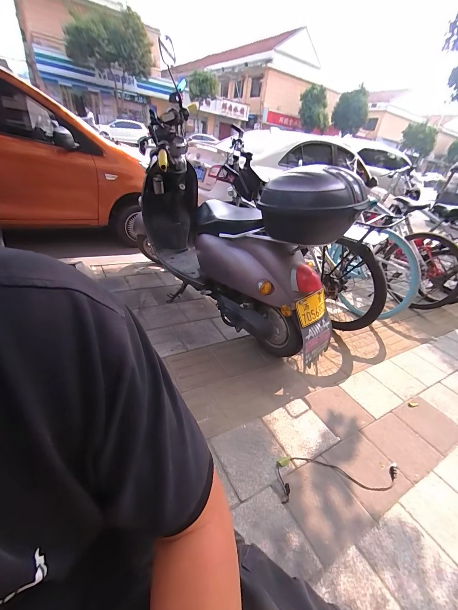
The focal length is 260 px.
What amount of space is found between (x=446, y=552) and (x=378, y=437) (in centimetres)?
37.4

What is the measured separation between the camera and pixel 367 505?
849 millimetres

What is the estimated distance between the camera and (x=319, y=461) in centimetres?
96.1

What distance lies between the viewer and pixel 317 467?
3.098 ft

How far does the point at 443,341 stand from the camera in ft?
5.826

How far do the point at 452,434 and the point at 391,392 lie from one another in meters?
0.278

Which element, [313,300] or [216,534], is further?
[313,300]

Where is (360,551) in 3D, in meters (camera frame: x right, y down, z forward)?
(0.393, 0.738, 0.736)

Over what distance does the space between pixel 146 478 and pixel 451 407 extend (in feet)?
5.364

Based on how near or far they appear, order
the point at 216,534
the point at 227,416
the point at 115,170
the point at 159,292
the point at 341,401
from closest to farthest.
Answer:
the point at 216,534 < the point at 227,416 < the point at 341,401 < the point at 159,292 < the point at 115,170

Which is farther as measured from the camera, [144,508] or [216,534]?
[216,534]

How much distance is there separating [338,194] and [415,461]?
1.056 metres

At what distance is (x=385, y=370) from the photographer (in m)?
1.462

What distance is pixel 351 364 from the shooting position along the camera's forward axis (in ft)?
4.767

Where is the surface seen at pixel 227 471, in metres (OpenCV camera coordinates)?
(-0.003, 0.589, 0.891)

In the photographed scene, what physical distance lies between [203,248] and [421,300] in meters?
2.041

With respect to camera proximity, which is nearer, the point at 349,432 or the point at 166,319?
the point at 349,432

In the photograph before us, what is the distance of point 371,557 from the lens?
2.380ft

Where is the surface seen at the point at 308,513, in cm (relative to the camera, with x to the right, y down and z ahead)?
(25.9, 67.7, 80.7)

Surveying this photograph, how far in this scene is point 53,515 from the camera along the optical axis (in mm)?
162

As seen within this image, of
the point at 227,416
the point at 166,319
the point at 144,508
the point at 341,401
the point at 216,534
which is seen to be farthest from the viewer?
the point at 166,319

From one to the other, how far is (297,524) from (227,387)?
565mm

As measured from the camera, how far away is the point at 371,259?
131.8cm
